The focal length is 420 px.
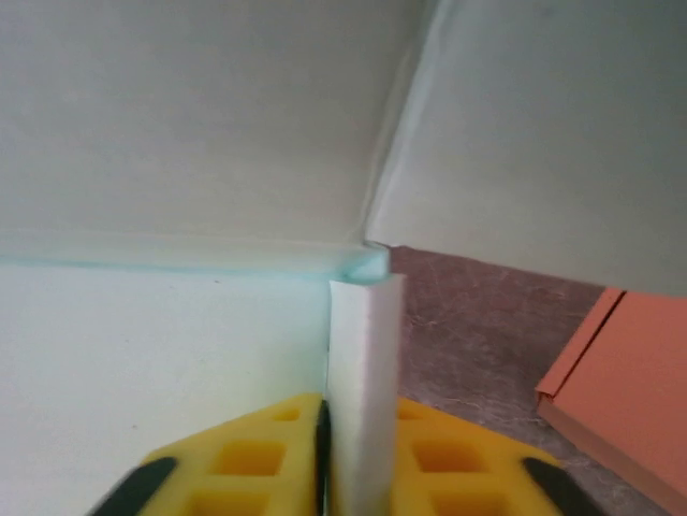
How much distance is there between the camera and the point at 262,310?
99 mm

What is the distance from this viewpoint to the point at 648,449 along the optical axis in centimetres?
15.0

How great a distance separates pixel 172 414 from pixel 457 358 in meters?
0.17

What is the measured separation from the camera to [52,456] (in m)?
0.10

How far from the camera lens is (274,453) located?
70 millimetres

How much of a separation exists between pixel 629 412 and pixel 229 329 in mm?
152

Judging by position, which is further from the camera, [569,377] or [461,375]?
[461,375]

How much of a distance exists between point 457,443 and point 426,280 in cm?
18.8

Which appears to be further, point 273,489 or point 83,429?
point 83,429

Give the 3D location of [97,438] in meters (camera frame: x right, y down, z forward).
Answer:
(-0.058, 0.043, 0.097)

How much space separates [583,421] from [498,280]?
0.307ft

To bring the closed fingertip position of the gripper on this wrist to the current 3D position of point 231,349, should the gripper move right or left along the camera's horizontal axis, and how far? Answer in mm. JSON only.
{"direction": "left", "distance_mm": 28}

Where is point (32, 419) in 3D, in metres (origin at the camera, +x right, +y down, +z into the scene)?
(-0.072, 0.038, 0.096)

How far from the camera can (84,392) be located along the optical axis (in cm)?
9.6

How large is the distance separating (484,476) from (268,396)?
0.187 ft

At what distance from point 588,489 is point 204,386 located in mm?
178

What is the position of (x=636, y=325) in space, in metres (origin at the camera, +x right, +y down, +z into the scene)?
(0.117, 0.029, 0.169)

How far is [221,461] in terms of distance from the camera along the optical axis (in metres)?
0.07

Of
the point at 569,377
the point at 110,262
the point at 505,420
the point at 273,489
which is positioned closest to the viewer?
the point at 273,489

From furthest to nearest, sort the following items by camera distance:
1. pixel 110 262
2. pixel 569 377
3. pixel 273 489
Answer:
1. pixel 569 377
2. pixel 110 262
3. pixel 273 489

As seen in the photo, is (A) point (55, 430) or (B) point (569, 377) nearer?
(A) point (55, 430)

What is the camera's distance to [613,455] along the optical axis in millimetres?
161

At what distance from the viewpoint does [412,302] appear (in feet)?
0.82

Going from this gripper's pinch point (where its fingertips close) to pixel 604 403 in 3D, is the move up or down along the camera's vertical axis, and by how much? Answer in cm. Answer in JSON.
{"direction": "down", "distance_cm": 2.2}

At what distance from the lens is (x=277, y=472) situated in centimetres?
6.6

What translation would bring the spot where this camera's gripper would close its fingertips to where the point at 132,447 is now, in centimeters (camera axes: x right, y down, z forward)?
(-5.1, 1.0, 0.4)

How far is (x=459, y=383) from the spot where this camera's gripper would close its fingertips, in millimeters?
145
